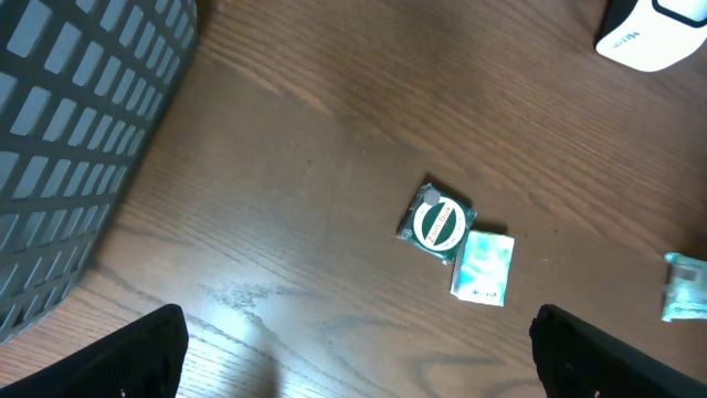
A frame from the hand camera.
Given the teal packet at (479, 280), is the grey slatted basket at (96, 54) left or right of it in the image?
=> Left
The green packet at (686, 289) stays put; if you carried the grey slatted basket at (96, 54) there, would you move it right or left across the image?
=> Right
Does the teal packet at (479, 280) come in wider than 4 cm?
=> Yes
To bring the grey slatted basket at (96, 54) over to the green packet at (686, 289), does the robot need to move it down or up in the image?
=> Down
